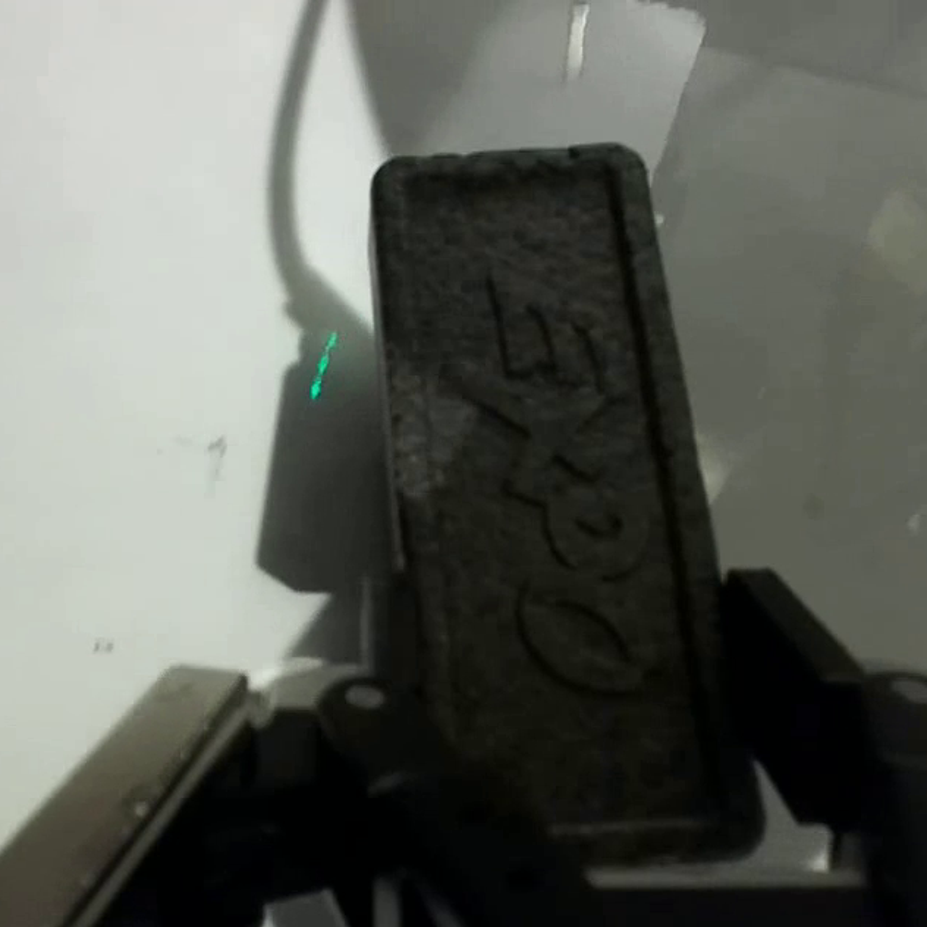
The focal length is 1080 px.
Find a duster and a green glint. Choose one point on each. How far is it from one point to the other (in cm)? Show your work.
Duster: pixel (530, 426), depth ≈ 16.5 cm
Green glint: pixel (324, 365), depth ≈ 23.6 cm
Offset across the image ≈ 4.1 cm
Depth offset = 23.6 - 16.5 = 7.1 cm
Distance = √(offset across the image² + depth offset²) = √(4.1² + 7.1²) = 8.2 cm
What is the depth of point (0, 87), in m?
0.272
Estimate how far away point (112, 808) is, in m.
0.101
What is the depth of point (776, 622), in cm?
14.6
